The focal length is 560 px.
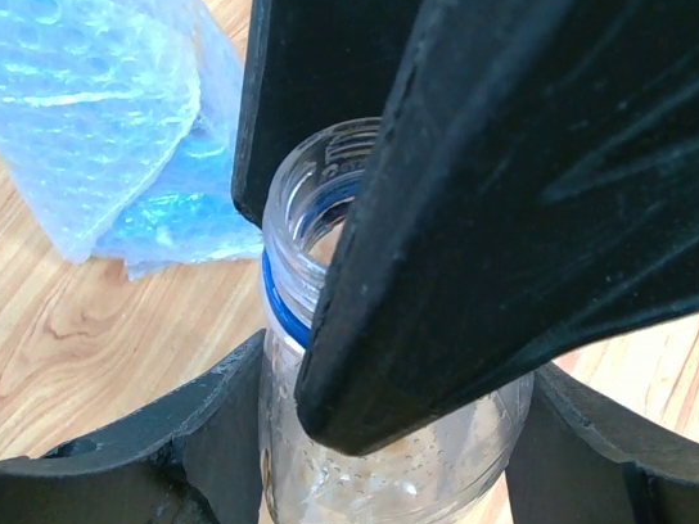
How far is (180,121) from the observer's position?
0.730 ft

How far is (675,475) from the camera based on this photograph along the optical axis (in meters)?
0.058

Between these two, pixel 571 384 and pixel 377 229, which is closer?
pixel 377 229

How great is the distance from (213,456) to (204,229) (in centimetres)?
20.1

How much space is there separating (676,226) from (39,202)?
0.261 m

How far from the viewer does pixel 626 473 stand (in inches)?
2.63

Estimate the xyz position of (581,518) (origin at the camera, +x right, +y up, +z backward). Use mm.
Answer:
(36, -40, -82)

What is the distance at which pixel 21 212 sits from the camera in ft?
1.061

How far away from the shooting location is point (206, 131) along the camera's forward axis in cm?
23.9

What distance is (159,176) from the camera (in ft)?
0.803

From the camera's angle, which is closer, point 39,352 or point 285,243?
point 285,243

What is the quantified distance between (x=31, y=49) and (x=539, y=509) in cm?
19.5

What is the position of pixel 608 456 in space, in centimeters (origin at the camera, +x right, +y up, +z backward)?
(3.5, -2.7, -7.2)

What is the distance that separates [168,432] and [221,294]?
0.735 feet

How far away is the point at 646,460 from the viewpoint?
0.068 m

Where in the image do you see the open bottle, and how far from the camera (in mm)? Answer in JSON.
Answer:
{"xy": [393, 505], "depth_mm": 125}

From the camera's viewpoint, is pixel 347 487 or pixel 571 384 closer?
pixel 571 384

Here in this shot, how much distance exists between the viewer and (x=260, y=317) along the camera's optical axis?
0.299 m
